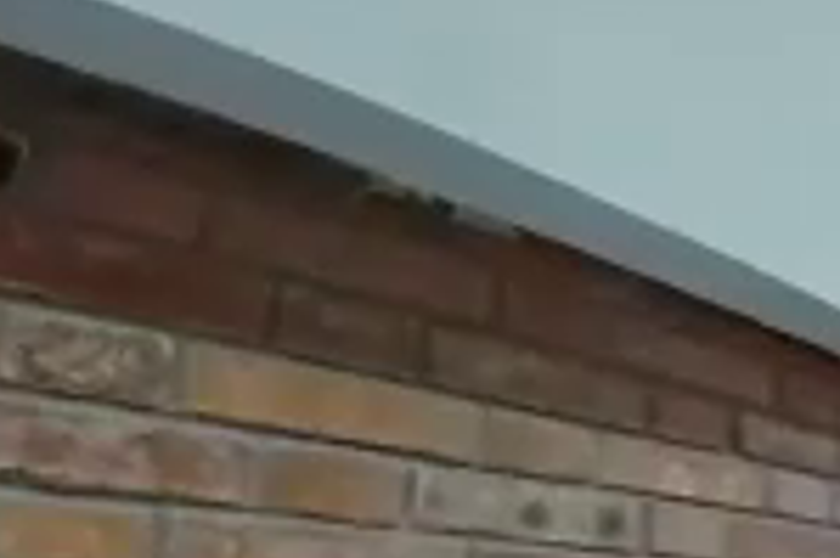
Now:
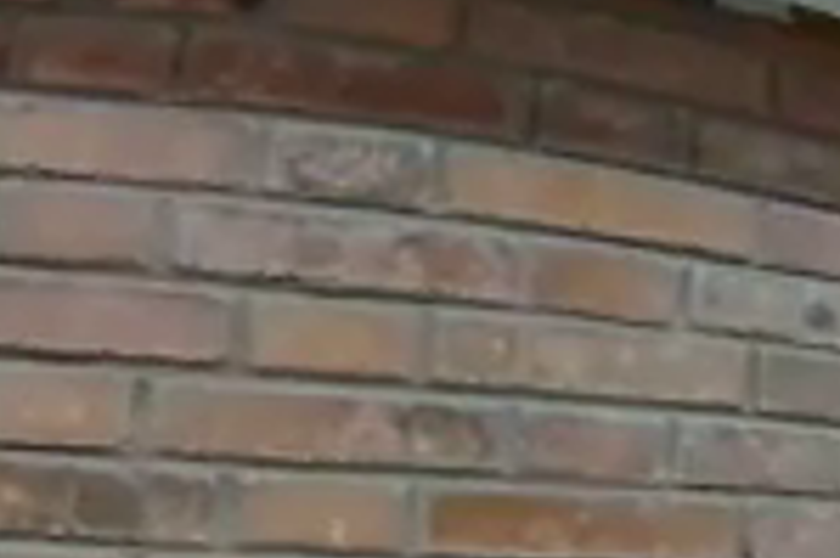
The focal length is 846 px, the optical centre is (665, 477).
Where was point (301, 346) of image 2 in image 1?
[29, 545]
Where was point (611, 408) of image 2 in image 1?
out of view
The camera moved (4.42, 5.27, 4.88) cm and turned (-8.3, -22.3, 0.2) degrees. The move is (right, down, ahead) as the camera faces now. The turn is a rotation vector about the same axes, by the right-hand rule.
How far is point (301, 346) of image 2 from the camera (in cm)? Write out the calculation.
Same point in image 1: (29, 545)
Lens distortion: too large to triangulate
Depth ~ 52.0 cm
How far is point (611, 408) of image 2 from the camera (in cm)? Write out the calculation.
Same point in image 1: out of view, so can't triangulate
Depth ~ 59.7 cm
